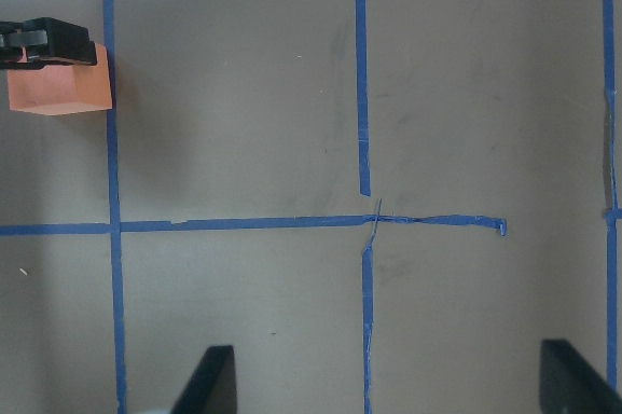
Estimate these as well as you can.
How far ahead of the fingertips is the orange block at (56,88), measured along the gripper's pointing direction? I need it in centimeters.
27.0
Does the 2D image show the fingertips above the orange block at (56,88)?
no
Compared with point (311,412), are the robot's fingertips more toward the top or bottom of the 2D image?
top
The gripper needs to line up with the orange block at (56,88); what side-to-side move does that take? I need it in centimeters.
left: 26.0
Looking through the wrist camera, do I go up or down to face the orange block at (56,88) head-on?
up
